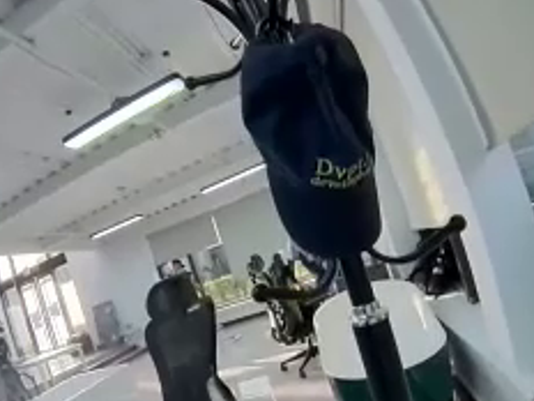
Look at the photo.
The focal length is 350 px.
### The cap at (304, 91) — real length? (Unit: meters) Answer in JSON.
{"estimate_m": 0.240}

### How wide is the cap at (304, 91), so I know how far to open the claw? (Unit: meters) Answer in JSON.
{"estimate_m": 0.121}

